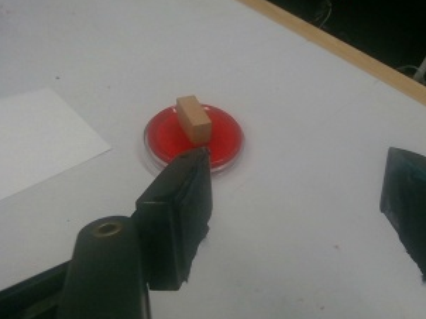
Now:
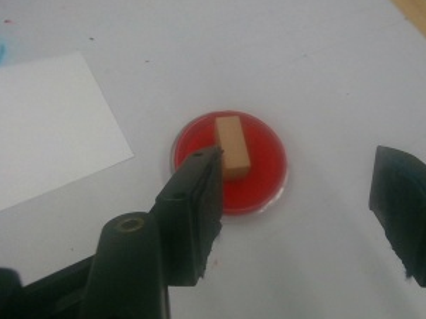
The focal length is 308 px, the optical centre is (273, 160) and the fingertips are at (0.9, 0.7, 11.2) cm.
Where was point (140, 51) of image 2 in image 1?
[101, 81]
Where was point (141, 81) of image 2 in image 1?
[106, 99]
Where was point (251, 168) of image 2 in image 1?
[213, 131]
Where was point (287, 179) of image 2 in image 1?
[244, 148]
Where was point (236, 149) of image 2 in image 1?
[198, 113]
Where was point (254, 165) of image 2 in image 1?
[215, 131]
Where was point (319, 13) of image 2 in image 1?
[240, 43]
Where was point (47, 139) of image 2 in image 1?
[29, 147]
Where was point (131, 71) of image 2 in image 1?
[97, 94]
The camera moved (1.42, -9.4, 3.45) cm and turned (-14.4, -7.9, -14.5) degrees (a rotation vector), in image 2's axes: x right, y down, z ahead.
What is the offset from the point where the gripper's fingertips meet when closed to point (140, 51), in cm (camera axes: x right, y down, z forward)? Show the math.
In image 1: (101, 81)
Lens distortion: small
With the camera's turn undone = (101, 81) rotated by (14.4, 7.9, 14.5) degrees = (172, -40)
Disparity in y = -40 - 51 = -91 px
Pixels from centre = -40 - 160 = -200 px
Depth = (focal length · move down - pixels from centre · move ahead) / disparity = (308 · (-9.4) - (-200) · 3.45) / (-91) = (-2895.2 - (-690)) / (-91) = -2205.2 / (-91) = 24.2 cm
Right of the camera = (x - centre x) · depth / focal length = (140 - 273) · 24.2 / 308 = -10.4 cm
Down from the camera = (y - centre y) · depth / focal length = (51 - 160) · 24.2 / 308 = -8.6 cm
Offset = (right, down, depth) - fingertips = (-10.4, -8.6, 24.2) - (0.9, 0.7, 11.2) = (-11.3, -9.3, 13.0) cm
Is that point where the fingertips would close? no
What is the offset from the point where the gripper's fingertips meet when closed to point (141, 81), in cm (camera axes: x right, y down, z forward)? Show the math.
In image 1: (106, 99)
Lens distortion: small
With the camera's turn undone = (106, 99) rotated by (14.4, 7.9, 14.5) degrees = (174, -18)
Disparity in y = -18 - 81 = -99 px
Pixels from centre = -18 - 160 = -178 px
Depth = (focal length · move down - pixels from centre · move ahead) / disparity = (308 · (-9.4) - (-178) · 3.45) / (-99) = (-2895.2 - (-614.1)) / (-99) = -2281.1 / (-99) = 23.0 cm
Right of the camera = (x - centre x) · depth / focal length = (141 - 273) · 23.0 / 308 = -9.9 cm
Down from the camera = (y - centre y) · depth / focal length = (81 - 160) · 23.0 / 308 = -5.9 cm
Offset = (right, down, depth) - fingertips = (-9.9, -5.9, 23.0) - (0.9, 0.7, 11.2) = (-10.8, -6.6, 11.8) cm
Is that point where the fingertips would close? no
